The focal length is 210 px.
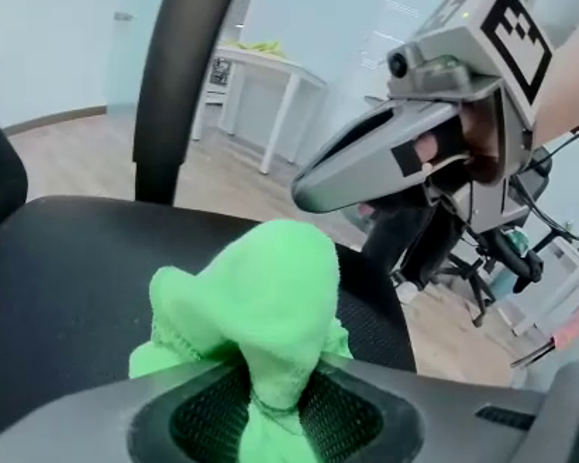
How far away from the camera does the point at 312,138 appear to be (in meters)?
1.796

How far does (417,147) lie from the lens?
0.112 m

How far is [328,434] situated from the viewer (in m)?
0.066

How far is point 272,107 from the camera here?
1.819 meters

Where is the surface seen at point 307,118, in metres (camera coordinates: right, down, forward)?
(0.163, -0.966, 1.725)

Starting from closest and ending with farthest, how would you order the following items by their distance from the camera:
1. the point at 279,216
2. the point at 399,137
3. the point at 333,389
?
the point at 333,389 → the point at 399,137 → the point at 279,216

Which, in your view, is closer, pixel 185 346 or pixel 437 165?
pixel 185 346

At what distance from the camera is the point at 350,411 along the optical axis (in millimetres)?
59

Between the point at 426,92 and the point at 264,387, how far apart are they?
197 millimetres

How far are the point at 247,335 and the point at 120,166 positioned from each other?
1487 millimetres

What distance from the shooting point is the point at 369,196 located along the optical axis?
0.408 ft

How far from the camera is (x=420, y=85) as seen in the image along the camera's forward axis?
0.126m

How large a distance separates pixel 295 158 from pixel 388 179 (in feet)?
6.184

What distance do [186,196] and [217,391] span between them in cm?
116.2

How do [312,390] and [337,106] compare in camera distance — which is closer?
[312,390]

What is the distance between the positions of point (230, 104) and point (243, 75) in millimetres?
319

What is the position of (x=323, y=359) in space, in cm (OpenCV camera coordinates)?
(1.4, 5.0, 7.5)

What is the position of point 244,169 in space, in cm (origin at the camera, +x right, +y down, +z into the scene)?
(-32.5, -45.7, 150.9)

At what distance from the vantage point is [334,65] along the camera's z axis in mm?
1458

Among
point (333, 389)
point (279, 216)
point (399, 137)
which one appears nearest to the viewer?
point (333, 389)

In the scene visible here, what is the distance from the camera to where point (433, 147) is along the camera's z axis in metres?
0.113

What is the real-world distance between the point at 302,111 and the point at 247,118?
591 mm

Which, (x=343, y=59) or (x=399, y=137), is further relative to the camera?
(x=343, y=59)
